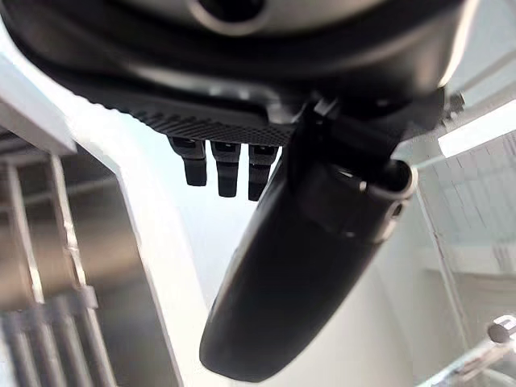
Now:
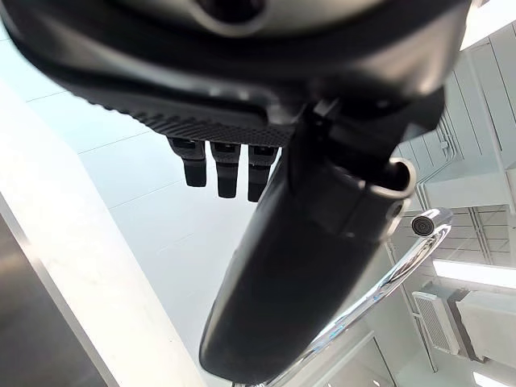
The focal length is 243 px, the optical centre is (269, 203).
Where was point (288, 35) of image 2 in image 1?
on the gripper
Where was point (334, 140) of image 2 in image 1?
on the gripper
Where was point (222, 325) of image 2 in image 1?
on the gripper
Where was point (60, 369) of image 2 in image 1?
[138, 354]
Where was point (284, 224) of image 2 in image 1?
on the gripper
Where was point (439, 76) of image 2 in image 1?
on the gripper
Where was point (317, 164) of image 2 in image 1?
on the gripper
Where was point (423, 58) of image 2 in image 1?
on the gripper
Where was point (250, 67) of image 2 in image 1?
on the gripper
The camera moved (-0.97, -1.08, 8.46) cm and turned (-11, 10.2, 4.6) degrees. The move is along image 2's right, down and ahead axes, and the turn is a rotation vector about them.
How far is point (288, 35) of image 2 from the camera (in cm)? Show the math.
In image 1: it moves with the camera, so can't triangulate
Estimated depth ≈ 4.3 cm
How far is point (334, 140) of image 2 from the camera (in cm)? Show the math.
In image 1: it moves with the camera, so can't triangulate
Estimated depth ≈ 5.6 cm
